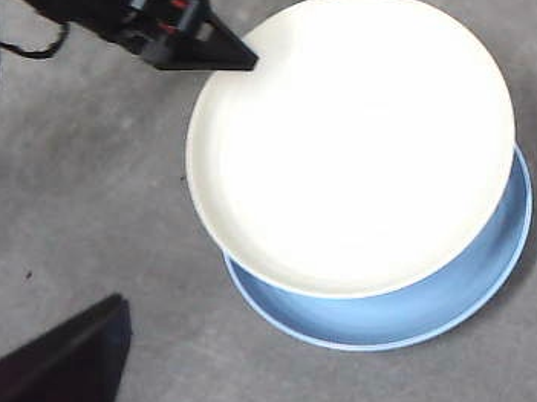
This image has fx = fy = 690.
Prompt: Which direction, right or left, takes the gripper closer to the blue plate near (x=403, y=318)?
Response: right

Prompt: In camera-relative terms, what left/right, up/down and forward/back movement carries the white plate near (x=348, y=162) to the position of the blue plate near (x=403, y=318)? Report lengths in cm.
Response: right by 3.3, down by 9.2, back by 2.4

